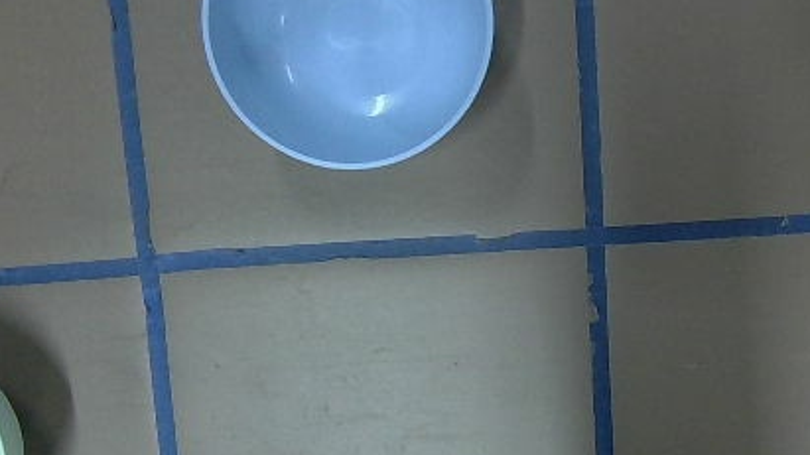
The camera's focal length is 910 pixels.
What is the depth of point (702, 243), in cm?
49.4
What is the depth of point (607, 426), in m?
0.507
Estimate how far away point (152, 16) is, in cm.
47.9
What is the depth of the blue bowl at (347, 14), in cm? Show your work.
Real size ≈ 13.5 cm
Opposite edges: (202, 19), (491, 19)
Size in the image = 491 - 202 = 289 px
Distance = focal length · real size / size in the image = 910 · 13.5 / 289 = 42.5 cm
